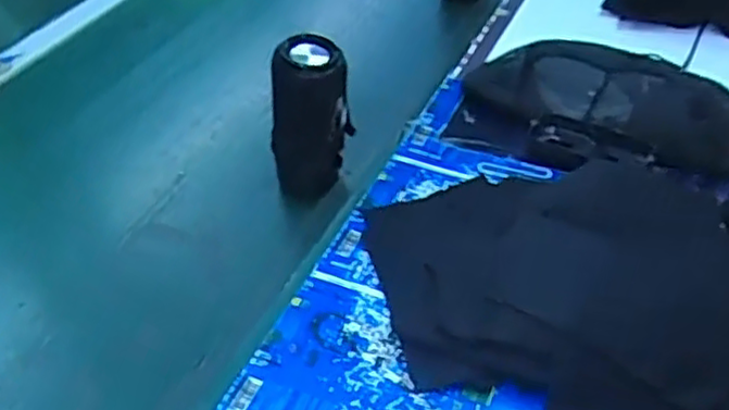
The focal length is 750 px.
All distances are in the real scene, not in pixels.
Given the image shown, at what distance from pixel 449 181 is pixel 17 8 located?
0.986 m

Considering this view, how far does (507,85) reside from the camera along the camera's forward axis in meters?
0.782

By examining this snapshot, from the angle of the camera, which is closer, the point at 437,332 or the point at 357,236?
the point at 437,332

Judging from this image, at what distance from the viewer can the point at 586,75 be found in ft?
2.411

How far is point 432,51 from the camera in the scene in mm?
1050

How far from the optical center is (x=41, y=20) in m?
1.333

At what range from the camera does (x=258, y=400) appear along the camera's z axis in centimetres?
52.4

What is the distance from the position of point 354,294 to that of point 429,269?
64mm

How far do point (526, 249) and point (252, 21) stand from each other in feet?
1.855

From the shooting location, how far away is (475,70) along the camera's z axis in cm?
82.2

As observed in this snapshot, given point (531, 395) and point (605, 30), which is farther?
point (605, 30)

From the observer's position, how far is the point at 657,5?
87.5 centimetres

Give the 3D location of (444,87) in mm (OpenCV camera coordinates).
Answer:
(85, -126, 824)

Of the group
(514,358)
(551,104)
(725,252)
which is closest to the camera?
(514,358)

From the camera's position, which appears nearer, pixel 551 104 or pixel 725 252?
pixel 725 252

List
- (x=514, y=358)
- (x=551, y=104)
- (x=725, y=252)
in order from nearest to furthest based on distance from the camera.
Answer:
(x=514, y=358), (x=725, y=252), (x=551, y=104)

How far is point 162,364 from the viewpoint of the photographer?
57.6cm

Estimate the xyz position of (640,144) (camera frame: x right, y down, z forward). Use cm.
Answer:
(24.3, -5.4, 69.9)

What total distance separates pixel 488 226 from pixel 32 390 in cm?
36.4

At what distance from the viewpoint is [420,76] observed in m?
1.056

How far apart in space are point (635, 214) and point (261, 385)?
1.029ft

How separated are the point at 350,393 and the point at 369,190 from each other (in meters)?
0.218

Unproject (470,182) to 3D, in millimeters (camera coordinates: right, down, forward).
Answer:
(93, -20, 679)
